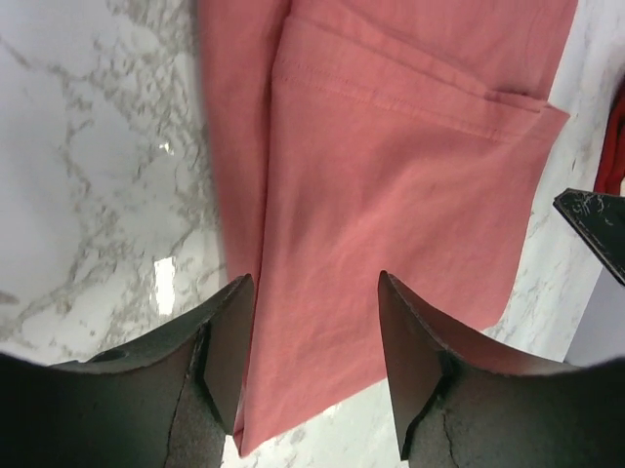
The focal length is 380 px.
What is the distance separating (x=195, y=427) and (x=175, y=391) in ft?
0.054

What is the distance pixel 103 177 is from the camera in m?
0.132

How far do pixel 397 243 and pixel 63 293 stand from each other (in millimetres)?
164

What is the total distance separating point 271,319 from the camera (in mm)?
178

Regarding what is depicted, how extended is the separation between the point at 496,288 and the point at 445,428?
0.919 feet

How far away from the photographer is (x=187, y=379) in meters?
0.074

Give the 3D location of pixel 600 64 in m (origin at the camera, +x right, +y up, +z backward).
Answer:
(0.257, 0.156, -0.345)

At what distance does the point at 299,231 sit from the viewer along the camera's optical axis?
17.2 cm

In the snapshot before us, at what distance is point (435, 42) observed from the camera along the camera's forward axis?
189 mm

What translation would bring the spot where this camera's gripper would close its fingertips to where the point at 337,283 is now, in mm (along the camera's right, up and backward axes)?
(12, -6, -50)

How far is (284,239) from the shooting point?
0.169 m

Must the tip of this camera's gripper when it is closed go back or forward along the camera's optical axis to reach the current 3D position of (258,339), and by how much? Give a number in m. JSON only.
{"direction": "forward", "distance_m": 0.028}

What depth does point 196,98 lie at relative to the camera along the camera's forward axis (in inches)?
5.58

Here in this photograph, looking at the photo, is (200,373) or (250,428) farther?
(250,428)

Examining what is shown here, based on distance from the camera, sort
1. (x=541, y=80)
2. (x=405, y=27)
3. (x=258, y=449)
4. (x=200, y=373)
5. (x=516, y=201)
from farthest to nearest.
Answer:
1. (x=516, y=201)
2. (x=541, y=80)
3. (x=258, y=449)
4. (x=405, y=27)
5. (x=200, y=373)

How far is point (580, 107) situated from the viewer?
35.1 centimetres

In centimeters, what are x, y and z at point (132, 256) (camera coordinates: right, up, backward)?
(-7.2, -0.8, -14.7)

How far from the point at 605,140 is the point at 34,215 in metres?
0.511

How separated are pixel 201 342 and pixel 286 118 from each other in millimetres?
101

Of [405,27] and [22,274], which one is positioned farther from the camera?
[405,27]

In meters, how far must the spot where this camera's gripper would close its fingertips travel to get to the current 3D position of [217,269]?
0.050

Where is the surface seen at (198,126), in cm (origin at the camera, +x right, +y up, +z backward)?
(-4.6, 4.2, -14.6)

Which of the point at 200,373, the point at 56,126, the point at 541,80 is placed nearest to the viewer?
the point at 200,373

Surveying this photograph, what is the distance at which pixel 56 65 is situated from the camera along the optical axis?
114 millimetres

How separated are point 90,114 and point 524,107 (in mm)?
238

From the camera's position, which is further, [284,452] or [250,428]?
[284,452]

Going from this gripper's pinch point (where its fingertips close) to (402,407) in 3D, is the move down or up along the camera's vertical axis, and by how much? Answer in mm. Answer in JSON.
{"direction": "down", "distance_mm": 28}
